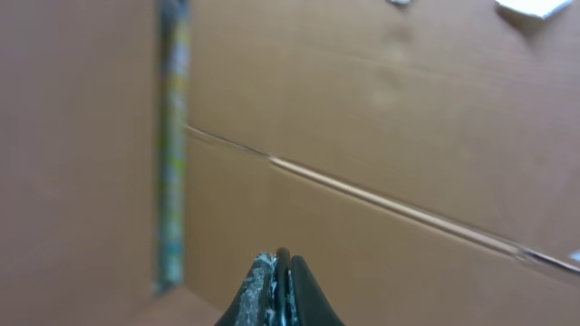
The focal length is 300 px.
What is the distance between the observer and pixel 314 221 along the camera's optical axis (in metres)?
0.509

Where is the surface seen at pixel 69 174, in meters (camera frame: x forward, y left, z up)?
(0.442, 0.330, -0.020)

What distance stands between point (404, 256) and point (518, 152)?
213 mm

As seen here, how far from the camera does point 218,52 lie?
0.491 metres

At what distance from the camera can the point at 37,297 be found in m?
0.462

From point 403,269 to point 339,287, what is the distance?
0.129m

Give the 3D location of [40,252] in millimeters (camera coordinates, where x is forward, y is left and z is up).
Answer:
(442, 375, -138)

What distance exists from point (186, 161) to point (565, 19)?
0.606 m

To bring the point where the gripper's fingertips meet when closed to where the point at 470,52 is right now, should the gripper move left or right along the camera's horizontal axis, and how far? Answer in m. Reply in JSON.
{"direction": "right", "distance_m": 0.206}

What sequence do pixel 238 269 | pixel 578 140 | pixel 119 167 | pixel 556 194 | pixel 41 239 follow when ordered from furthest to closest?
pixel 238 269
pixel 119 167
pixel 41 239
pixel 556 194
pixel 578 140

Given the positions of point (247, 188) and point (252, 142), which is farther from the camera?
point (247, 188)

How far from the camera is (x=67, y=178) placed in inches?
17.41

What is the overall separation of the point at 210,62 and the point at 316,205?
303mm

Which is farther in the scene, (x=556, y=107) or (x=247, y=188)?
(x=247, y=188)

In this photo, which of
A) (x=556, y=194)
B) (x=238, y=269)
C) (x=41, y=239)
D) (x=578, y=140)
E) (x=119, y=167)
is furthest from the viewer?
(x=238, y=269)

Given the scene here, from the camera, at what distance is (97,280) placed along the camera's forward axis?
1.813ft

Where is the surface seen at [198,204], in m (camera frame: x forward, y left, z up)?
(0.644, 0.193, -0.094)

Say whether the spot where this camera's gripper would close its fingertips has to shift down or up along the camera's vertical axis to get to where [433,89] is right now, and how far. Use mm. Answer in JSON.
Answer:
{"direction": "up", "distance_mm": 123}

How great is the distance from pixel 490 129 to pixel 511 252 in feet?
0.554

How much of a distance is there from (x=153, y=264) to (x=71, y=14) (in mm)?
531

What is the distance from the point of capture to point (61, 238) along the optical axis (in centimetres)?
46.4

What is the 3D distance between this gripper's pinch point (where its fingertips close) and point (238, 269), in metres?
0.604

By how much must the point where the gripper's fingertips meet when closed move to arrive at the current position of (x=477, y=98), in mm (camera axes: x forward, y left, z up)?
(244, -221, 108)

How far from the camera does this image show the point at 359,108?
0.407m

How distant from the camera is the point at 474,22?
31.8cm

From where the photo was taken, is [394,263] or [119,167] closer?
[394,263]

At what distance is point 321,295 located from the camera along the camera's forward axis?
66 mm
